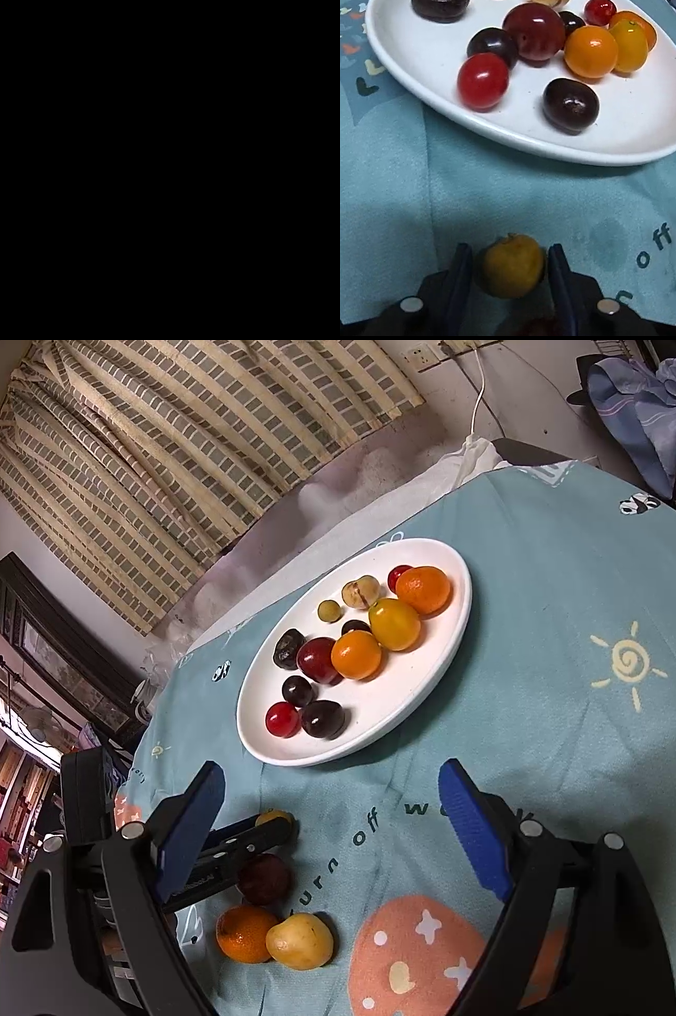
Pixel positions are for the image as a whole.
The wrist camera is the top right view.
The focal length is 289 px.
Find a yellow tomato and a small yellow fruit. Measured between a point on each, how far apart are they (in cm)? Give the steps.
Yellow tomato: pixel (628, 45), depth: about 18.3 cm
Small yellow fruit: pixel (512, 267), depth: about 10.8 cm
Difference in the image plane: about 15.8 cm
Depth difference = 18.3 - 10.8 = 7.5 cm
Distance = sqrt(difference in the image plane^2 + depth difference^2) = sqrt(15.8^2 + 7.5^2) = 17.5 cm
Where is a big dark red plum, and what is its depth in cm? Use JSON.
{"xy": [535, 32], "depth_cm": 16.2}
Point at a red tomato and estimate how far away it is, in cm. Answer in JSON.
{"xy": [483, 81], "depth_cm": 13.8}
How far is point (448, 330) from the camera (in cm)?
7.1
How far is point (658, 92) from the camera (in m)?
0.20
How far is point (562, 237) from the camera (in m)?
0.14
